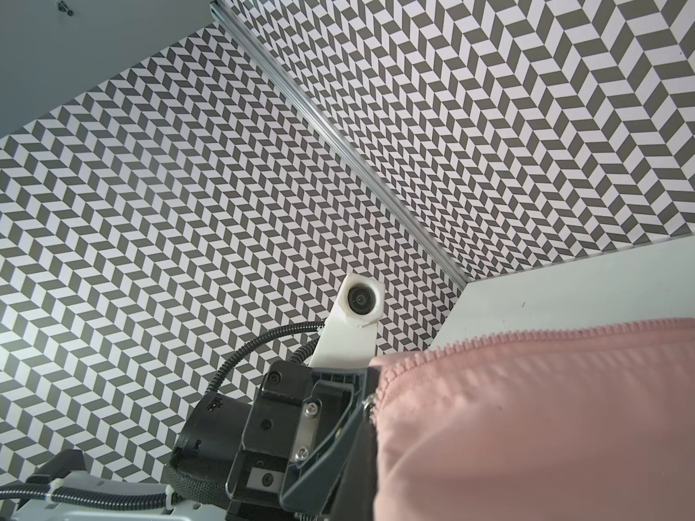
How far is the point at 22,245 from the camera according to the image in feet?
1.981

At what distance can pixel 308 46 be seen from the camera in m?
0.702

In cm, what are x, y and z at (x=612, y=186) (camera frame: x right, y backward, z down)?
(45.0, -47.1, -11.8)

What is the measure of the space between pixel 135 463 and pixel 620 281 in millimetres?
963

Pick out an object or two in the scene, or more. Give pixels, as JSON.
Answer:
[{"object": "teeth", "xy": [558, 332]}]

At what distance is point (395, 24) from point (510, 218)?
1.446ft

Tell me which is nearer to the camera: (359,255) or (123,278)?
(123,278)

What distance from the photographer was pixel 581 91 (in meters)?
0.416

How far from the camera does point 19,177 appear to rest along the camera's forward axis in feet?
2.044

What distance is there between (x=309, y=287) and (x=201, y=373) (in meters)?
0.302

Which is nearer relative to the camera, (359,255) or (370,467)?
(370,467)

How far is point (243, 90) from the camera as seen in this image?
31.39 inches

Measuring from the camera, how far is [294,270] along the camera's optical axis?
76.0 cm

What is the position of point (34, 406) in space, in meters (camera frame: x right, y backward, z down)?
(-0.584, -0.571, 0.256)

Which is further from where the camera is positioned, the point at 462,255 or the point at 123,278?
the point at 462,255

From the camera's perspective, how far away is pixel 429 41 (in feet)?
1.674

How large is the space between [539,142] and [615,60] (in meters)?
0.143

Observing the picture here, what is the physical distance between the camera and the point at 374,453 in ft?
0.236
